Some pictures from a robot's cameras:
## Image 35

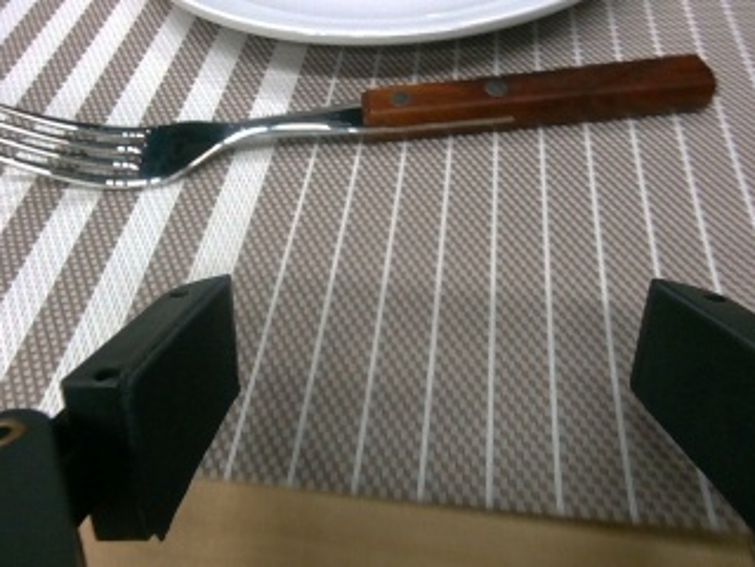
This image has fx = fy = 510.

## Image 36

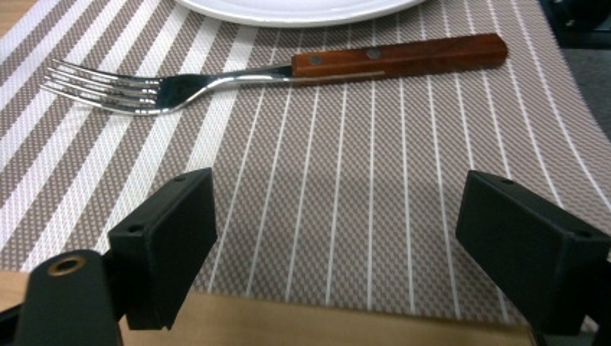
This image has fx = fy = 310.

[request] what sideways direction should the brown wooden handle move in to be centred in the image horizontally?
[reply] Left.
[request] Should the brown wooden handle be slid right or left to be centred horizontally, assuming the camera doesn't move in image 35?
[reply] Left.
